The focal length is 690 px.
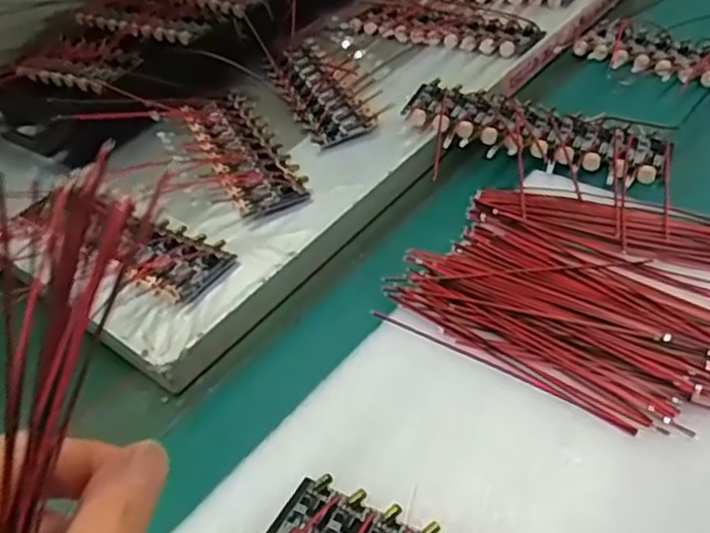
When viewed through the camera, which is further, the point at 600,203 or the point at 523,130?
the point at 523,130

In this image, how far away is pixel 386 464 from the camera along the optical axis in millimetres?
283

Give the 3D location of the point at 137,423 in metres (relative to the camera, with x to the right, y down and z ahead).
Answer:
(-0.107, 0.077, 0.338)

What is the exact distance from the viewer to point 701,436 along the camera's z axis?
27.0 centimetres

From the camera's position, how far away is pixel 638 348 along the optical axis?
29.8cm

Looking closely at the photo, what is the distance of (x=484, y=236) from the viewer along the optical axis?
37.3 cm

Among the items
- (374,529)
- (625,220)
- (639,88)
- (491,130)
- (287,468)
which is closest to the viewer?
(374,529)

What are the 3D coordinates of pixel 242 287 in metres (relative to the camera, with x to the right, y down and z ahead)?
(-0.059, 0.011, 0.364)

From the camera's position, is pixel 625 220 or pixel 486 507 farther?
pixel 625 220

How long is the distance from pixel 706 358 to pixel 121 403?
0.903ft

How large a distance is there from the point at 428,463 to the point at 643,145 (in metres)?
0.256

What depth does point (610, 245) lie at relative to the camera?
1.158ft

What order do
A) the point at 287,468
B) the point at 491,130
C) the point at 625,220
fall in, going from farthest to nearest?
1. the point at 491,130
2. the point at 625,220
3. the point at 287,468

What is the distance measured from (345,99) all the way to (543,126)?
0.138 m

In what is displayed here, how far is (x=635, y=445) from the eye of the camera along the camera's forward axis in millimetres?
271

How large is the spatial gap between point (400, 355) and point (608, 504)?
0.365 ft

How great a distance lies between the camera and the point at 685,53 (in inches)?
19.88

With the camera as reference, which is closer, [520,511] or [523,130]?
[520,511]

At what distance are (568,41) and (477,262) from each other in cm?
26.1

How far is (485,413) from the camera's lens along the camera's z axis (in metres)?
0.296

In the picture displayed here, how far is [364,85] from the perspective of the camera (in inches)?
18.92

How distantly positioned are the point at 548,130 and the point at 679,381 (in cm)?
20.3

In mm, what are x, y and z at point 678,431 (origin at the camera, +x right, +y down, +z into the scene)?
(128, 65, 273)
